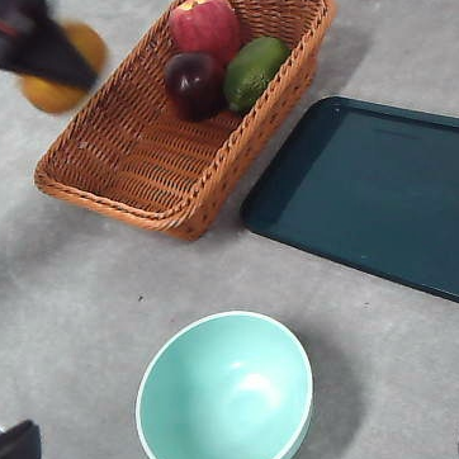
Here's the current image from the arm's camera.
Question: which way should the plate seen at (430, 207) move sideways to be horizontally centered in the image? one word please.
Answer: left

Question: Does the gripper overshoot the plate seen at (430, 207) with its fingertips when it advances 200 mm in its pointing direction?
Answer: No

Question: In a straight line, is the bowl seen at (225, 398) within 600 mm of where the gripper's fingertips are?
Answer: Yes

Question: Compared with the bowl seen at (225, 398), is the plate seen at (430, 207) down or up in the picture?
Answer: up

